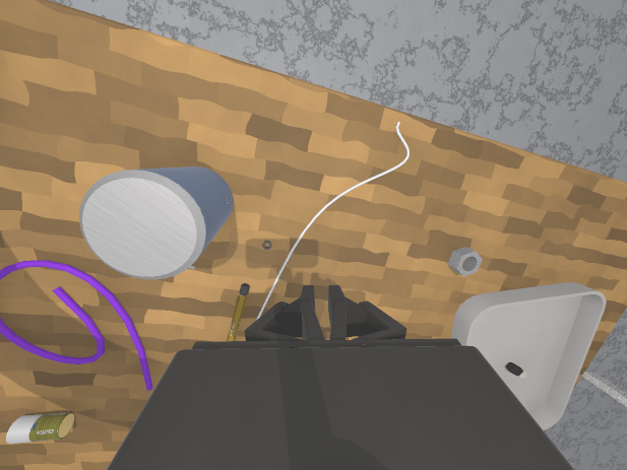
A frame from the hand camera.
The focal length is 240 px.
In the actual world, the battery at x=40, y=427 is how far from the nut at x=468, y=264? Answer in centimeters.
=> Roughly 56.0 centimeters.
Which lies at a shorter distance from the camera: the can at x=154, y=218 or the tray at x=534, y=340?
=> Closer: the can
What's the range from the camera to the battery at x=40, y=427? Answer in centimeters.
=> It's 27.0 centimeters away.
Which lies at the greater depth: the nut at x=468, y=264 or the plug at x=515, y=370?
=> The plug lies farther out.
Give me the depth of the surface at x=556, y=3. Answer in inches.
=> 38.9 inches or so.
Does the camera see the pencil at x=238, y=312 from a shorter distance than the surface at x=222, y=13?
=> Yes
